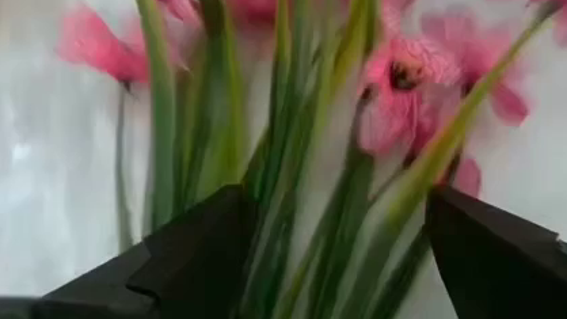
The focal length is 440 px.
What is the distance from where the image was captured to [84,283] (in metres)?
0.07

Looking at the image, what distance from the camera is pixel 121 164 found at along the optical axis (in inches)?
4.86

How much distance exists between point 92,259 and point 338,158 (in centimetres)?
6.9

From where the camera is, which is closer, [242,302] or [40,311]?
[40,311]

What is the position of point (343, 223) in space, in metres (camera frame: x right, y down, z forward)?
(0.016, 0.016, 0.114)

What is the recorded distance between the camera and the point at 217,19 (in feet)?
0.41

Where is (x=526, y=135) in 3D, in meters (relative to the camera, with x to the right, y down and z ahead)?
(0.069, -0.007, 0.121)

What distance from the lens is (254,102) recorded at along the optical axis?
122 mm

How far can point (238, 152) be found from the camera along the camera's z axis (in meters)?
0.12

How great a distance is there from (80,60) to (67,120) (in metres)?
0.02

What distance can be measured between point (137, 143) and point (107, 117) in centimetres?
1.3

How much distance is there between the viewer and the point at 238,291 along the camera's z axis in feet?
0.35

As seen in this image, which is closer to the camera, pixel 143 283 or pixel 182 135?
pixel 143 283

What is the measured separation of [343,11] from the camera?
0.411ft

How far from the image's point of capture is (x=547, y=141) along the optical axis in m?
0.12

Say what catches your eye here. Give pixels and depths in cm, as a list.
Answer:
- pink spray [380, 91]: 11.1 cm

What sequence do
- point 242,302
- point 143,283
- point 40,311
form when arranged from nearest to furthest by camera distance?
point 40,311, point 143,283, point 242,302
